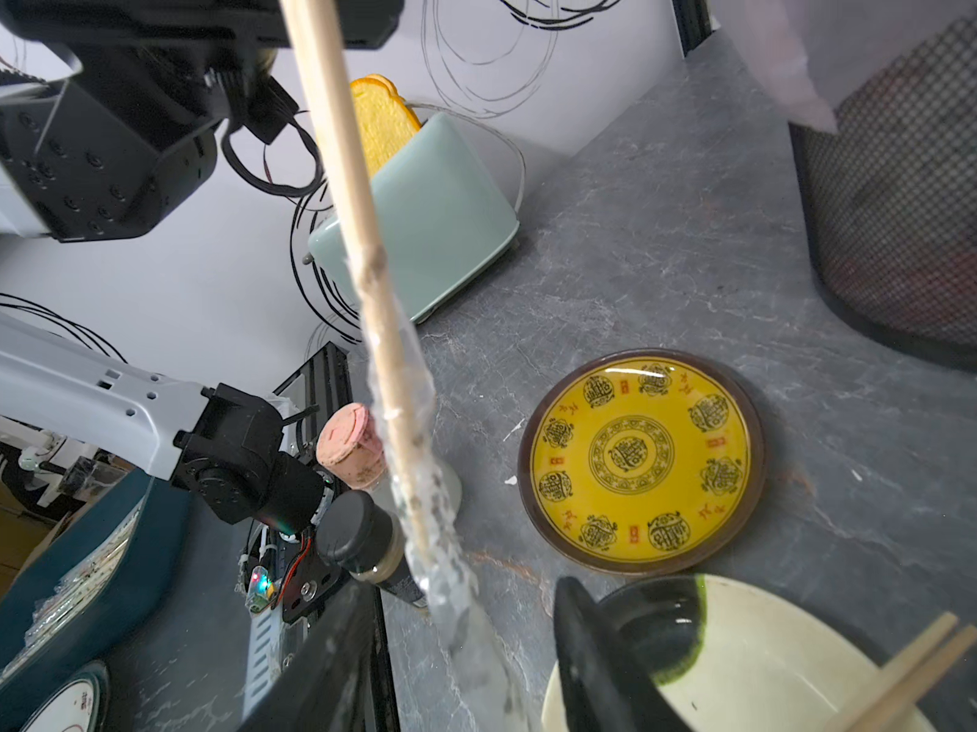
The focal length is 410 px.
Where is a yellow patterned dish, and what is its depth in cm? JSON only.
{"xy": [640, 471], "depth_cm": 26.1}
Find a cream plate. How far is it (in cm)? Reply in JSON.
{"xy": [771, 672], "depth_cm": 17.7}
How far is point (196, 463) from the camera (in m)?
0.318
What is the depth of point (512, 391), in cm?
37.6
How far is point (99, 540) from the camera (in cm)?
64.1
